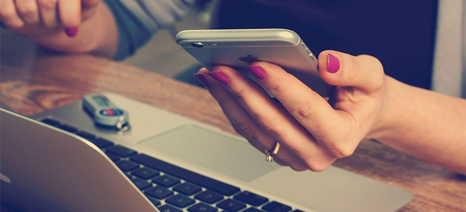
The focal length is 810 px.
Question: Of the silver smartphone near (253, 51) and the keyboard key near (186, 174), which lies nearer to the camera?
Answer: silver smartphone

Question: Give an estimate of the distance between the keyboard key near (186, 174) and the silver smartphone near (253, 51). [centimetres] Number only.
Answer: 12.0

